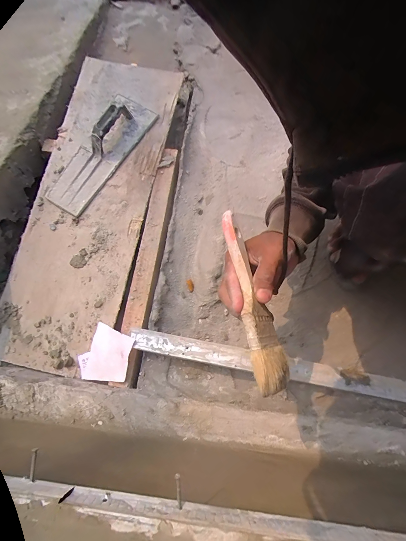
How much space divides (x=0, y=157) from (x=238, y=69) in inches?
24.26

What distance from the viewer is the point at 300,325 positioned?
46.6 centimetres

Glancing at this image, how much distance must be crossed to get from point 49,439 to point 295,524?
347 millimetres

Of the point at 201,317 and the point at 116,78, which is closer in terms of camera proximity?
the point at 201,317

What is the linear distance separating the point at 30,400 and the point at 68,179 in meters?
0.432

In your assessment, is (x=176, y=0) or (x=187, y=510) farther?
(x=176, y=0)

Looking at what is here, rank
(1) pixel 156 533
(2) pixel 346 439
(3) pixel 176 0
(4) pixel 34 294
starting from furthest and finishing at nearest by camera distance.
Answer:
(3) pixel 176 0 → (4) pixel 34 294 → (2) pixel 346 439 → (1) pixel 156 533

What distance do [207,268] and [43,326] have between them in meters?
0.337

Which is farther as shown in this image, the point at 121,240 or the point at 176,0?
the point at 176,0

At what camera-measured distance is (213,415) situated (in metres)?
0.374

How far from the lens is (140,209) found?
532mm

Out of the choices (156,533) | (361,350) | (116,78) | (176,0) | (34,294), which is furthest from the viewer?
(176,0)

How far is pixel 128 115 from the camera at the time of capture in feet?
1.904

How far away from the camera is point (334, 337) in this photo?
45.7 centimetres

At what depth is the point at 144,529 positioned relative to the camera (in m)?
0.172

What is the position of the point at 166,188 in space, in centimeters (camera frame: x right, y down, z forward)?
(-7.7, -17.4, 54.7)

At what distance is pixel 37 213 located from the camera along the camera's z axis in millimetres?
531

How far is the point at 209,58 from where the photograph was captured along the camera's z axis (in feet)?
2.378

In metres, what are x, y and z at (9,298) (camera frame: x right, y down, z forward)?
(-0.385, 0.057, 0.492)

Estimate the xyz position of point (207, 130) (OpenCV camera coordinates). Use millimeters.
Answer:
(9, -327, 611)

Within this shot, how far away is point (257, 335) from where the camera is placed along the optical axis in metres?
0.243

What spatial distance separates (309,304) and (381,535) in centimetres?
32.9

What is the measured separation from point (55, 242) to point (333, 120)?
0.531m
